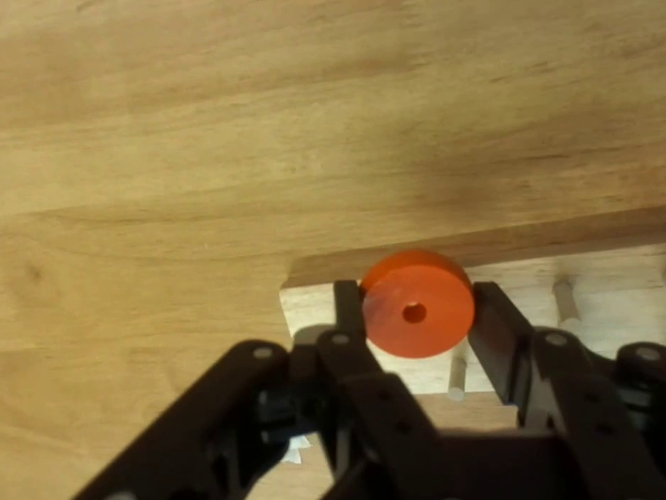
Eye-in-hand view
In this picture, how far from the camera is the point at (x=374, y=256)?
~8.4 in
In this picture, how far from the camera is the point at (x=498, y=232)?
~7.7 in
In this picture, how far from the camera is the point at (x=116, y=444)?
~11.9 in
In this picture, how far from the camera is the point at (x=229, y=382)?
~4.2 in
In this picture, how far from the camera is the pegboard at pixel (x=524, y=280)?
~7.3 in
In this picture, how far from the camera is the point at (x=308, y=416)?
~4.7 in
